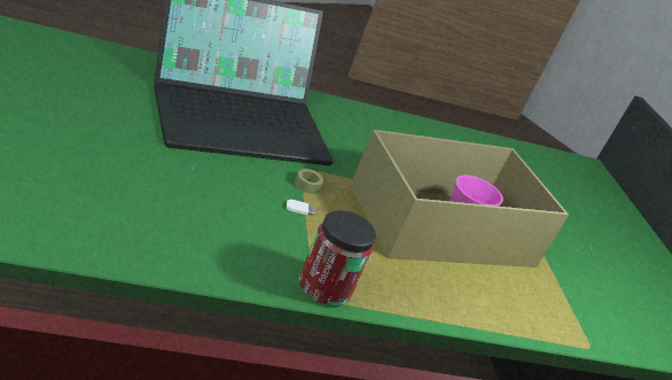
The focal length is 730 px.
please estimate depth for the jar near x=337, y=257
(Unit: feet) Round it. Format: JSON Answer: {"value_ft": 3}
Check which of the plug near x=299, y=208 and the surface at x=217, y=80 is farther from the camera. Format: JSON Answer: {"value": "surface at x=217, y=80"}
What depth does the camera see the laptop near x=237, y=75 at, in feet? Round it. Format: JSON Answer: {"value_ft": 5}
What's the distance from my viewpoint to the surface at x=506, y=331, in feet? Round it. Format: JSON Answer: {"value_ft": 4}
